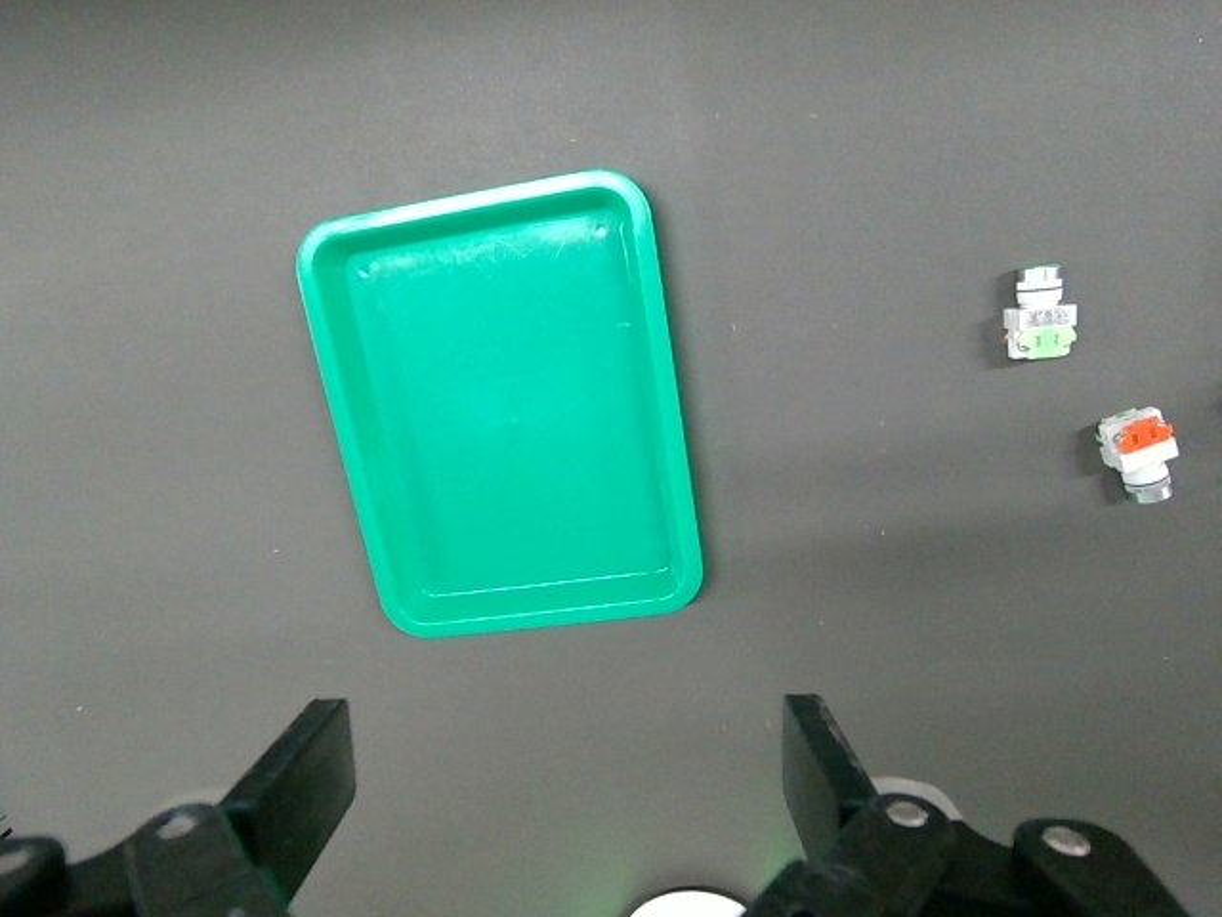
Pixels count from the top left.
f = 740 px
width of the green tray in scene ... 26.7 cm
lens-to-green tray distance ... 57.0 cm
